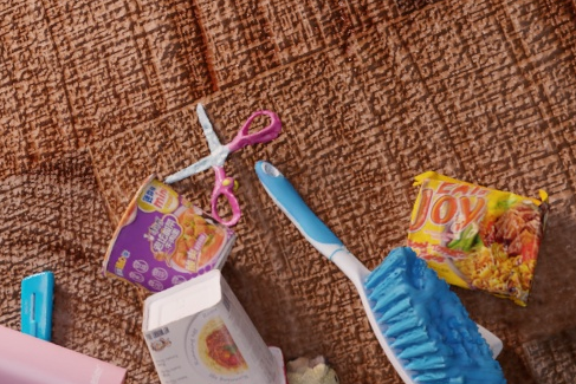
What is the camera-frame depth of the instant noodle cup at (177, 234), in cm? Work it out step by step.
Edge pixels: (125, 210), (221, 267)
Real size across the line of sight ≈ 10.7 cm
Apparent size = √((221 - 125)² + (267 - 210)²) = 112 px
Focal length ≈ 1090 px
Distance from the camera = focal length · real size / apparent size = 1090 · 10.7 / 112 = 104.1 cm
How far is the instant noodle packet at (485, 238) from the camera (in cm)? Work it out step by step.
Edge pixels: (409, 227), (539, 249)
Real size across the line of sight ≈ 12.2 cm
Apparent size = √((539 - 409)² + (249 - 227)²) = 132 px
Distance from the camera = focal length · real size / apparent size = 1090 · 12.2 / 132 = 100.7 cm
